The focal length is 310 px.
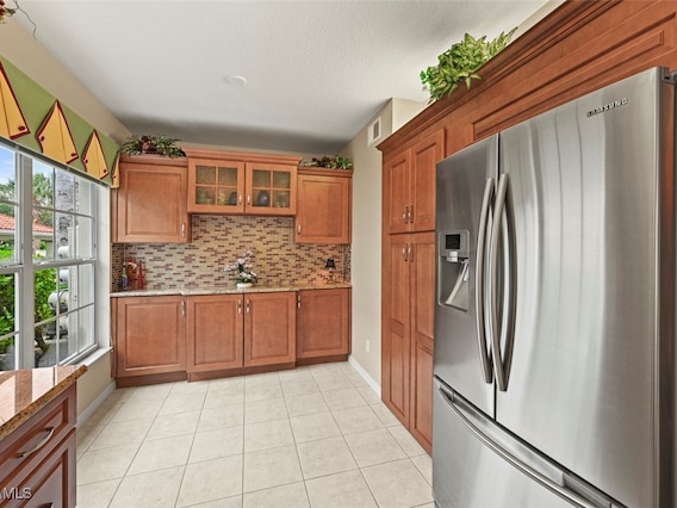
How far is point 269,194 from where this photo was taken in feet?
11.4

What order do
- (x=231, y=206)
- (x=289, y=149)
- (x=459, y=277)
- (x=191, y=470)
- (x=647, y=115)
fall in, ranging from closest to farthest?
(x=647, y=115)
(x=459, y=277)
(x=191, y=470)
(x=231, y=206)
(x=289, y=149)

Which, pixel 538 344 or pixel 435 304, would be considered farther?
pixel 435 304

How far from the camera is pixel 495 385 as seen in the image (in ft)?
3.88

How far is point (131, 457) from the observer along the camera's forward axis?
1982 millimetres

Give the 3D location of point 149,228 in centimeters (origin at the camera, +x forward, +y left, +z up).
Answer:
(310, 190, 26)

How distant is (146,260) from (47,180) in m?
1.34

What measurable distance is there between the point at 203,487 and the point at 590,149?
233 centimetres

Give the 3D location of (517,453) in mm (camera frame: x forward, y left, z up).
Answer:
(1098, -616, -687)

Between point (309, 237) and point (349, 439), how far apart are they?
2.09 m

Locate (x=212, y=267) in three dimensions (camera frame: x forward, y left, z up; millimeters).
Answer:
(3619, 1469, -158)

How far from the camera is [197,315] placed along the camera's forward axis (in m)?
3.08

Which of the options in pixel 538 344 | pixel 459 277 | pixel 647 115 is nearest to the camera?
pixel 647 115

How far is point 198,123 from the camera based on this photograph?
10.4 feet

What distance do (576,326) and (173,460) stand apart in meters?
2.30

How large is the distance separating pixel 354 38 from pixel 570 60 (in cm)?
124

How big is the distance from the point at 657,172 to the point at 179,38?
2348mm

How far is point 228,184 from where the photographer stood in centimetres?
333

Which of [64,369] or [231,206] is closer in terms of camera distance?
[64,369]

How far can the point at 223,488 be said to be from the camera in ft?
5.73

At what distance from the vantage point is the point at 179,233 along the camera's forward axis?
10.5ft

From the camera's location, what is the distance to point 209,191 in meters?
3.27

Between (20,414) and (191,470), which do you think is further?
(191,470)
